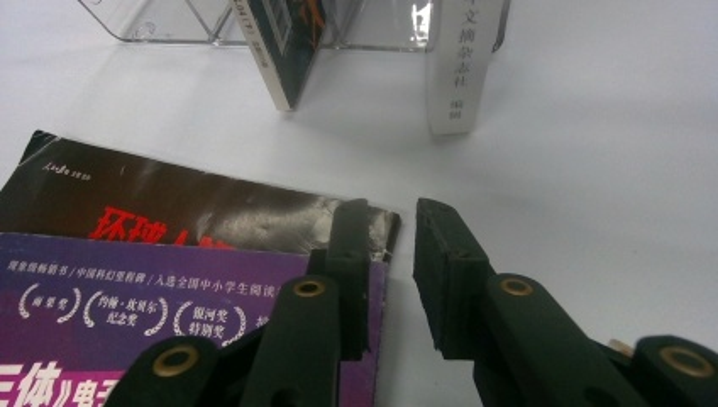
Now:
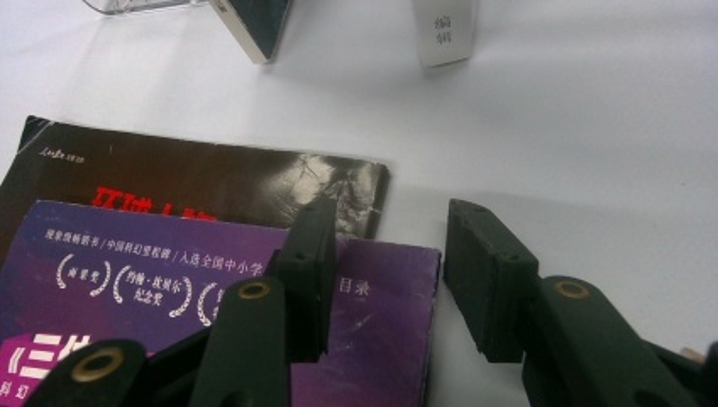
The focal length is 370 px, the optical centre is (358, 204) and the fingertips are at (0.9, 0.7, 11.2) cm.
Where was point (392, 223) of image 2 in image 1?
[400, 266]
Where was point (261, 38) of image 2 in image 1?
[289, 88]
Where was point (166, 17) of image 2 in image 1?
[187, 53]
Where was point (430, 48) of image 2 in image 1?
[442, 120]
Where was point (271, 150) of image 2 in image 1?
[292, 190]
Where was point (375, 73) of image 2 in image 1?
[388, 133]
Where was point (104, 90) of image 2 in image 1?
[116, 113]
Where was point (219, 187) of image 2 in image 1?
[238, 219]
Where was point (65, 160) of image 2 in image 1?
[69, 176]
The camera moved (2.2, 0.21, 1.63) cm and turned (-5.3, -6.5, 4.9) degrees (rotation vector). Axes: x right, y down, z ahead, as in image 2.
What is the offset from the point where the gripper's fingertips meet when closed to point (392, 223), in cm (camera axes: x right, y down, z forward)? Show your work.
In image 1: (400, 266)
Lens distortion: small
With the camera's turn undone = (400, 266) rotated by (5.3, 6.5, -4.9) degrees = (446, 227)
Disparity in x = 446 - 392 = 54 px
Pixels from centre = 446 - 358 = 88 px
Depth = (focal length * move right - pixels from centre * move ahead) / disparity = (370 * 2.2 - 88 * 1.63) / 54 = (814 - 143.44) / 54 = 670.56 / 54 = 12.4 cm
Right of the camera = (x - centre x) * depth / focal length = (392 - 358) * 12.4 / 370 = 1.1 cm
Down from the camera = (y - centre y) * depth / focal length = (223 - 204) * 12.4 / 370 = 0.6 cm
Offset = (right, down, depth) - fingertips = (1.1, 0.6, 12.4) - (0.9, 0.7, 11.2) = (0.2, -0.1, 1.2) cm
Is that point where the fingertips would close? maybe
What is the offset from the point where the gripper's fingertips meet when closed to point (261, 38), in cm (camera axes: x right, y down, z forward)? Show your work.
In image 1: (289, 88)
Lens distortion: small
With the camera's turn undone = (289, 88) rotated by (5.3, 6.5, -4.9) degrees = (319, 56)
Disparity in x = 319 - 261 = 58 px
Pixels from centre = 319 - 358 = -39 px
Depth = (focal length * move right - pixels from centre * move ahead) / disparity = (370 * 2.2 - (-39) * 1.63) / 58 = (814 - (-63.57)) / 58 = 877.57 / 58 = 15.1 cm
Right of the camera = (x - centre x) * depth / focal length = (261 - 358) * 15.1 / 370 = -4.0 cm
Down from the camera = (y - centre y) * depth / focal length = (38 - 204) * 15.1 / 370 = -6.8 cm
Offset = (right, down, depth) - fingertips = (-4.0, -6.8, 15.1) - (0.9, 0.7, 11.2) = (-4.9, -7.5, 3.9) cm
Is that point where the fingertips would close? no
